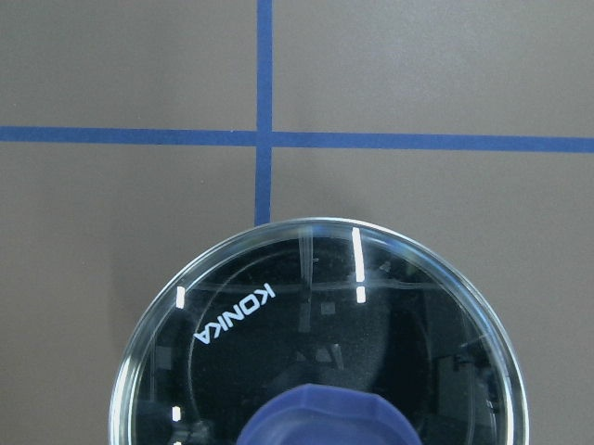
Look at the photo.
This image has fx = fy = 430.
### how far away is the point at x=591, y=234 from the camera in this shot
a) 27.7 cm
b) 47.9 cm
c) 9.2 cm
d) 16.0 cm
a)

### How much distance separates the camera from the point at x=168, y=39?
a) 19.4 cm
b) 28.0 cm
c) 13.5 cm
b)

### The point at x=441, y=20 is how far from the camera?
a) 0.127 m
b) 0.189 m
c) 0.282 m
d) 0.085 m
c)

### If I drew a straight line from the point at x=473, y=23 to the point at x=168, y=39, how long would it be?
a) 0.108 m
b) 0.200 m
b)

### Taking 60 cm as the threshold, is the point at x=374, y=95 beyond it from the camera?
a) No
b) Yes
a)

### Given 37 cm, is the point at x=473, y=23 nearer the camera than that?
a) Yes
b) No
a)

